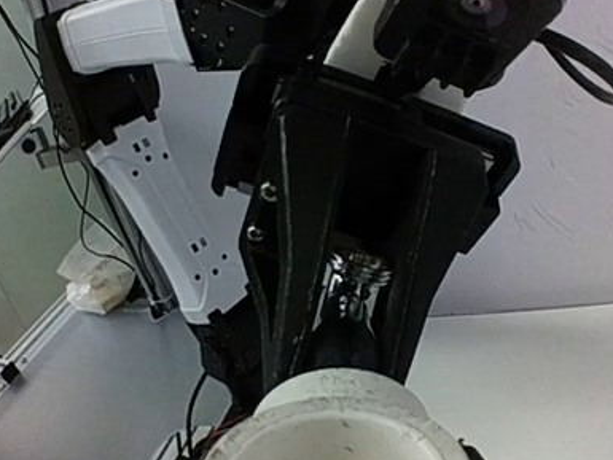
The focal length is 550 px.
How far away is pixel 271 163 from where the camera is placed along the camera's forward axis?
171 mm

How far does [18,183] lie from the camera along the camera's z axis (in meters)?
1.506

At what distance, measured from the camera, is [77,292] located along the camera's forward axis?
2.871ft

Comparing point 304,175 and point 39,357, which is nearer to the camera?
point 304,175

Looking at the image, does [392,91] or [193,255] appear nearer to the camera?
[392,91]

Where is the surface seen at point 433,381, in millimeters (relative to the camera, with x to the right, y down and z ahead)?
(137, 166, 575)

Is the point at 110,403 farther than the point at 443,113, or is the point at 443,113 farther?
the point at 110,403

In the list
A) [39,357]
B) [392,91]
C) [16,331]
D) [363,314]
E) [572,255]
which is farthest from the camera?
[16,331]

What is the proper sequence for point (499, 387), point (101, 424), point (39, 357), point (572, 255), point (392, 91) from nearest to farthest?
point (392, 91) < point (499, 387) < point (572, 255) < point (101, 424) < point (39, 357)

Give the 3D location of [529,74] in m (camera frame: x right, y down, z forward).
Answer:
(0.225, -0.157, 0.508)

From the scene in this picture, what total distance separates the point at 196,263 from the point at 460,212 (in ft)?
1.213

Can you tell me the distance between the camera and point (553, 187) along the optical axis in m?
0.559

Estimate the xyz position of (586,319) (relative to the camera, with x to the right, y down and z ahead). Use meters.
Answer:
(0.322, 0.107, 0.573)

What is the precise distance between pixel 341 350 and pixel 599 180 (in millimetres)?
509

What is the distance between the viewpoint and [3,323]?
1.880m

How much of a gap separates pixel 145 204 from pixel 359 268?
362 mm

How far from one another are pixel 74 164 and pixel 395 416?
84.2 cm

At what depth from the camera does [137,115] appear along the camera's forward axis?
1.562ft

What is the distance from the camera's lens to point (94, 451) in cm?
61.0

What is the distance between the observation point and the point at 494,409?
512 millimetres

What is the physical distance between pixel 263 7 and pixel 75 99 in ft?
0.798

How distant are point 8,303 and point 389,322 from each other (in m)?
2.010

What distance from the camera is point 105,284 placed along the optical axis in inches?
34.27
